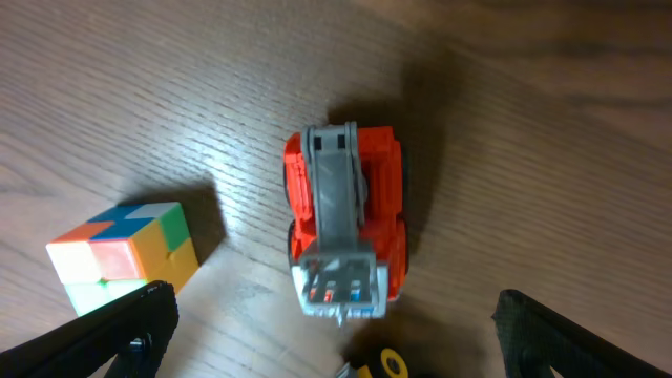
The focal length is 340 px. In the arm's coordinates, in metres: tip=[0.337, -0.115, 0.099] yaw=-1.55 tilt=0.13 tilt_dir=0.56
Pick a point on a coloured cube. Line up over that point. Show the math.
Coloured cube: at (127, 250)
Where the gripper would land: (337, 263)
Error right in the image ≈ -0.110 m
Error up in the image ≈ -0.022 m, ignoring height (the point only appears above the landing spot because of the viewpoint)
Image right, in the arm's axes = (cos(yaw), sin(yaw)) = (cos(-1.55), sin(-1.55)) = (0.021, -1.000)
Image up, in the arm's axes = (-sin(yaw), cos(yaw)) = (1.000, 0.021)
Move = error right · image right + error up · image up = -0.110 · (0.021, -1.000) + (-0.022) · (1.000, 0.021) = (-0.024, 0.110) m
New position = tip + move = (0.337, -0.115) + (-0.024, 0.110) = (0.313, -0.005) m
Distance to move = √((-0.024)² + 0.110²) = 0.113 m
Lined up to begin with (within 0.02 m)? 0.113 ≥ 0.02, so no
